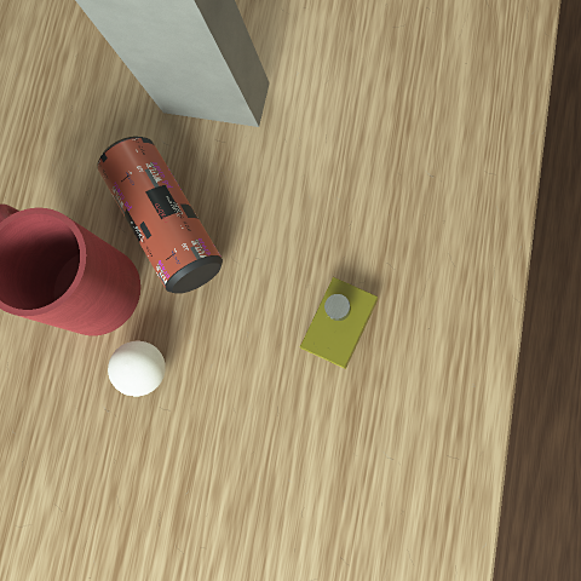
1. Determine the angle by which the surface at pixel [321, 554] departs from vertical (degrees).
About 90 deg.
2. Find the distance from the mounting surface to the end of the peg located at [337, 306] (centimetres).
About 1 centimeter.
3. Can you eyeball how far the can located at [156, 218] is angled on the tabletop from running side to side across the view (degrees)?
About 59 deg.
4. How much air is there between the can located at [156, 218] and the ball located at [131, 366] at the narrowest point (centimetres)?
About 5 centimeters.
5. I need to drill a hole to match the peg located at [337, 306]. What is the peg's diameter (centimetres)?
About 2 centimeters.
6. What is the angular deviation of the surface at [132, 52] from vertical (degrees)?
About 0 deg.
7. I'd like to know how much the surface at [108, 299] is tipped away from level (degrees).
About 89 deg.
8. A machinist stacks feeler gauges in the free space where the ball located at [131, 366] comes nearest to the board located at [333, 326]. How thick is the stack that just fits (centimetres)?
About 11 centimeters.
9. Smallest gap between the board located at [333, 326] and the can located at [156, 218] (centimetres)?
About 9 centimeters.
